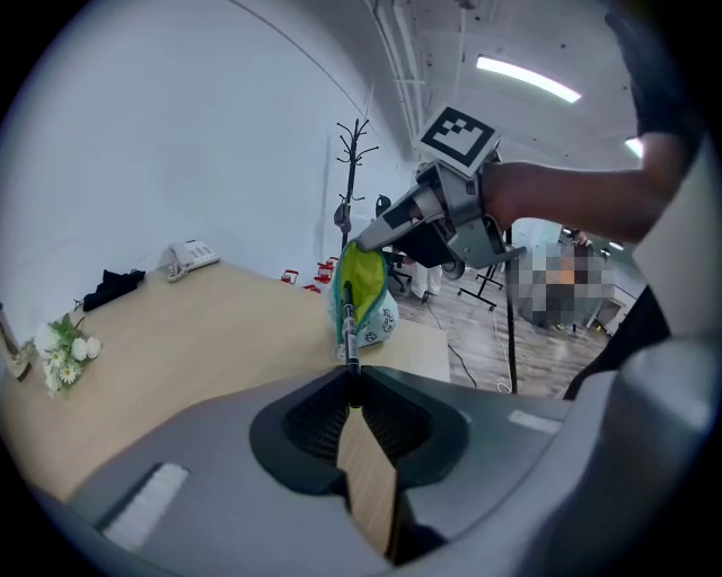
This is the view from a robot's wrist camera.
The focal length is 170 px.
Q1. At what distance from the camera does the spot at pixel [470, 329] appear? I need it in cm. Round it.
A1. The camera is 164 centimeters from the spot at pixel [470, 329].

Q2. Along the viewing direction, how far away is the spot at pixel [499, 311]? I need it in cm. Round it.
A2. It's roughly 206 centimeters from the lens.

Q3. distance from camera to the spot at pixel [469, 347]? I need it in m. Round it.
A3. Depth: 1.40 meters.

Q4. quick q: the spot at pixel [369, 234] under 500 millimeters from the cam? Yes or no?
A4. Yes

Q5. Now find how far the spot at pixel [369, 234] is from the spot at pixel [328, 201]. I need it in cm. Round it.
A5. About 153 centimeters.

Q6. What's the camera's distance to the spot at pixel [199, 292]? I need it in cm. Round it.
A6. I'd say 36 centimeters.

